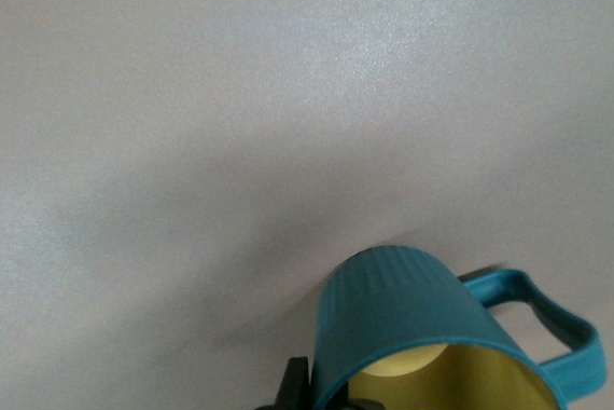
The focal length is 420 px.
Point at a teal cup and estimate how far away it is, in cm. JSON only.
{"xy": [407, 333], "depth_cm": 12.7}
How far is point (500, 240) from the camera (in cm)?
20.1
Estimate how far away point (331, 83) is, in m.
0.179
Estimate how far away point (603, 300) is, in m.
0.213
